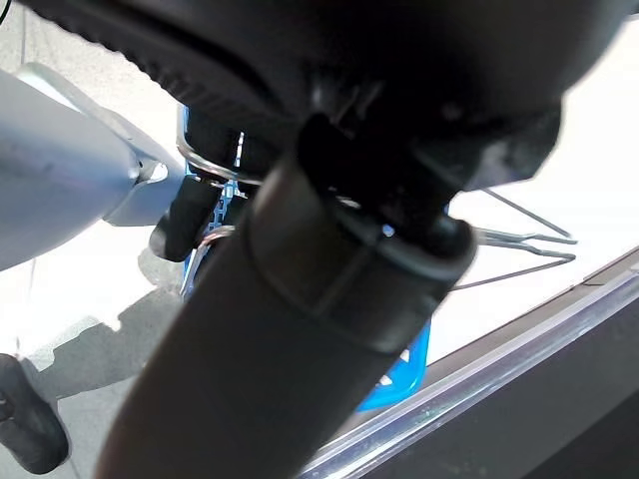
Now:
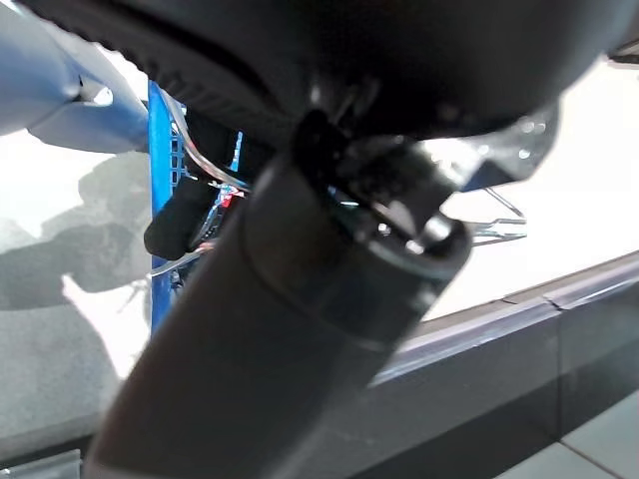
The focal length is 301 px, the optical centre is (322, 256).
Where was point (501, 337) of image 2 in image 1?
[600, 325]
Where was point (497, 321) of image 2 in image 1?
[589, 308]
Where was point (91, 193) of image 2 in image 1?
[151, 268]
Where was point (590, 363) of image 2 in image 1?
out of view
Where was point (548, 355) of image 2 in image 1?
out of view
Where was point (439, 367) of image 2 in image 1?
[540, 372]
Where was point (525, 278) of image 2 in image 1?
[602, 256]
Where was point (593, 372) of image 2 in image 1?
out of view
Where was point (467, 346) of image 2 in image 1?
[565, 342]
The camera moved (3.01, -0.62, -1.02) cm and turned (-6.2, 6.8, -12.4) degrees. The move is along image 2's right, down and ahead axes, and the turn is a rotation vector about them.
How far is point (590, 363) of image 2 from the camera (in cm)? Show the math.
In image 1: out of view, so can't triangulate
Estimated depth ≈ 64.6 cm
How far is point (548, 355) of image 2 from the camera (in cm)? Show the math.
In image 1: out of view, so can't triangulate
Estimated depth ≈ 59.9 cm
